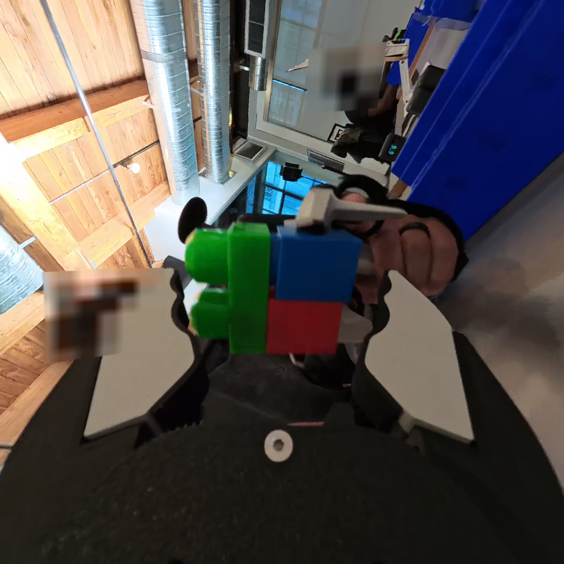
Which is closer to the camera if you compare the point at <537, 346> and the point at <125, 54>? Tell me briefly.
The point at <537, 346> is the nearer one.

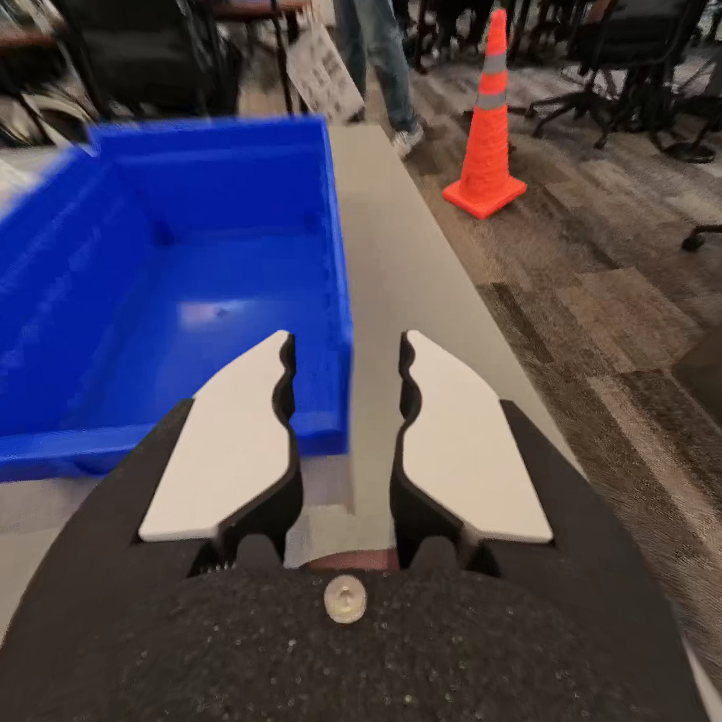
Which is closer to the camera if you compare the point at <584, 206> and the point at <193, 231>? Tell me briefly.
The point at <193, 231> is the nearer one.

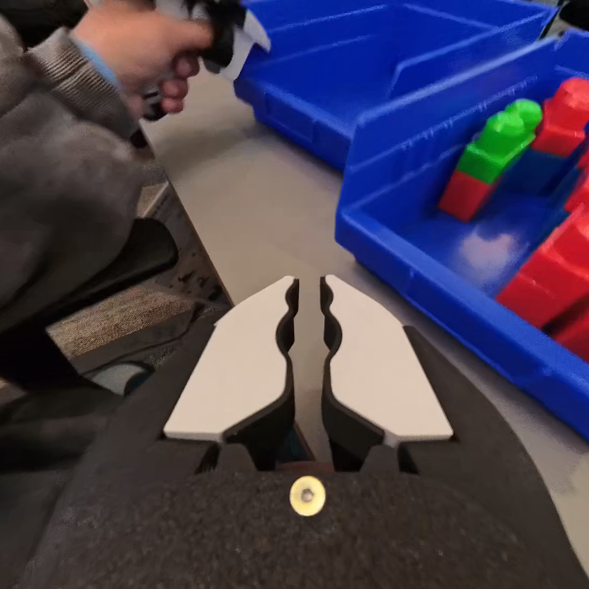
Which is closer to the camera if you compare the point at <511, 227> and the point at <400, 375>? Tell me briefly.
The point at <400, 375> is the nearer one.

